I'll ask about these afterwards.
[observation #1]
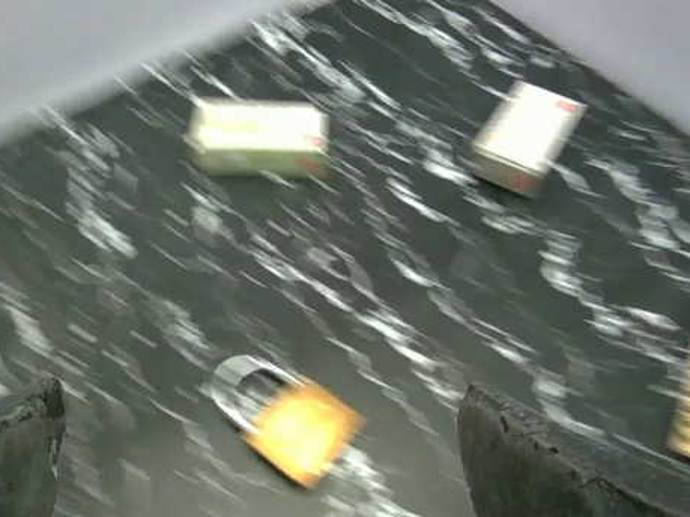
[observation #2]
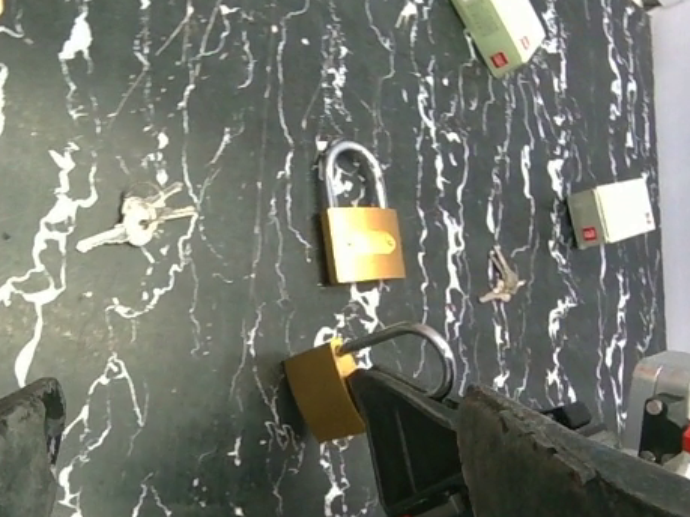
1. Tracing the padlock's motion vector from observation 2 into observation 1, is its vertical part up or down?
Down
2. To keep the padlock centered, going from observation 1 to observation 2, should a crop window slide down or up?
Up
